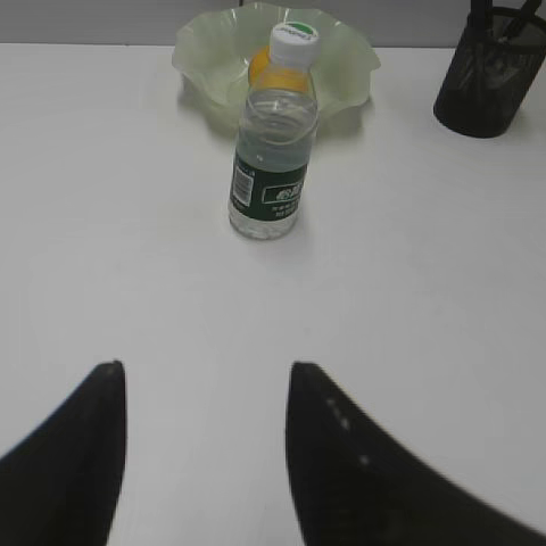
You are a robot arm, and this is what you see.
Query: Fingertips to the bottle at (278,124), what's the distance?
Result: 306 millimetres
